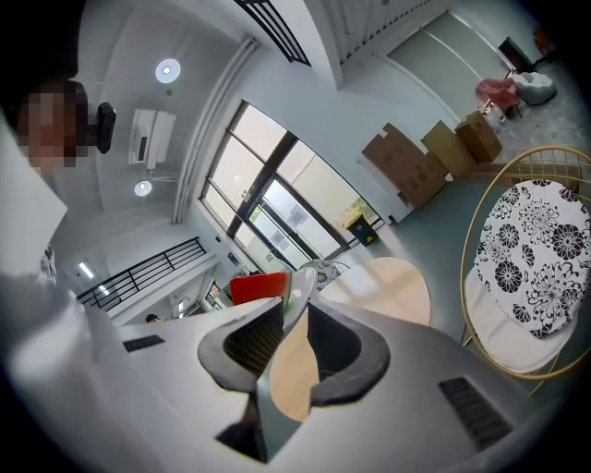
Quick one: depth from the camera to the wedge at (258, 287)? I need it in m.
0.15 metres
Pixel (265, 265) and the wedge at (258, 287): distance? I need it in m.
4.14 metres
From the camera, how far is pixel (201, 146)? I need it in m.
3.01 metres
